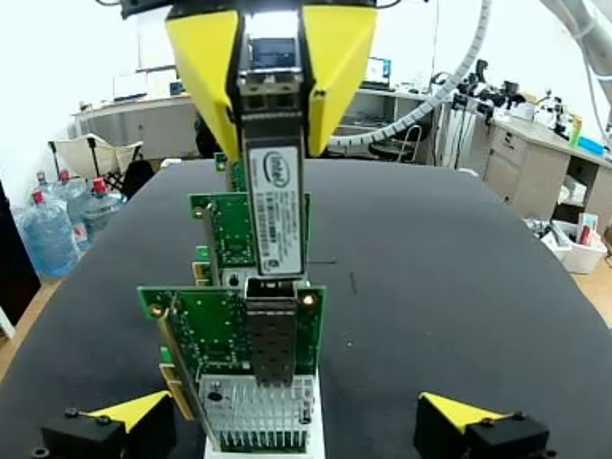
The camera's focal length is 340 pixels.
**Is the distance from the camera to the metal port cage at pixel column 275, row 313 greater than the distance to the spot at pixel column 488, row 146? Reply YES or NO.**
NO

